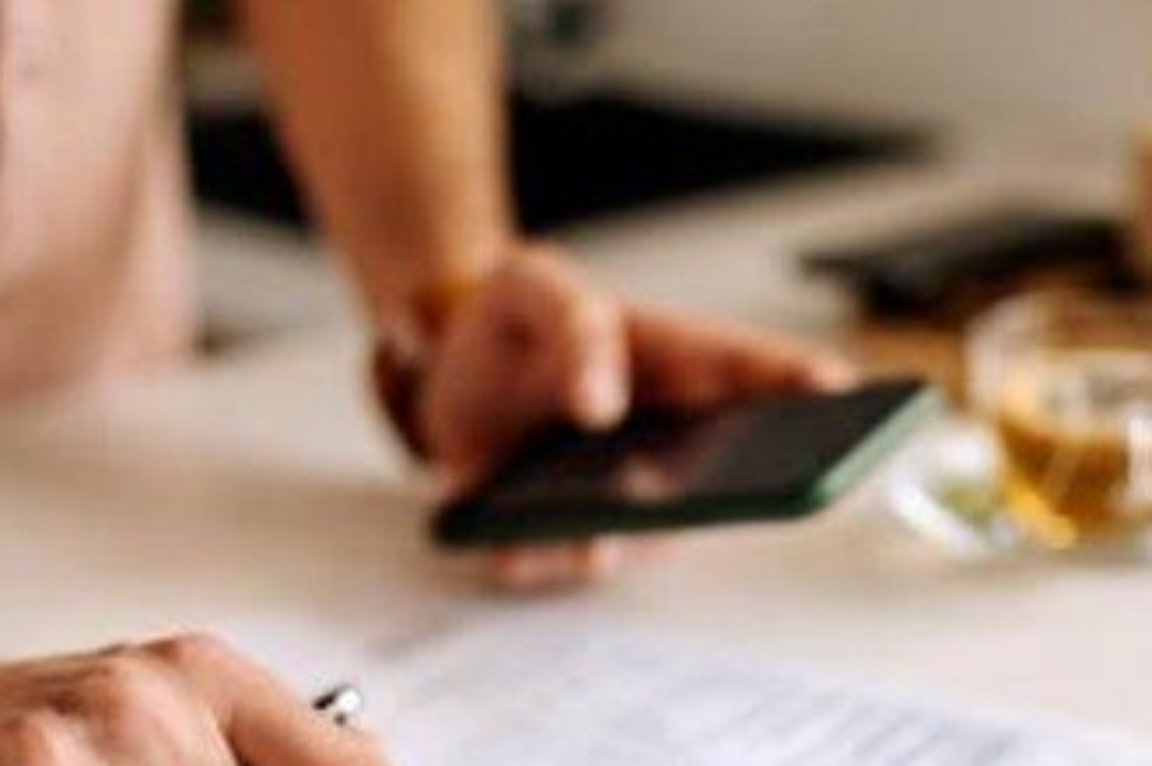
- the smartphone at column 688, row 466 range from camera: 44.7in
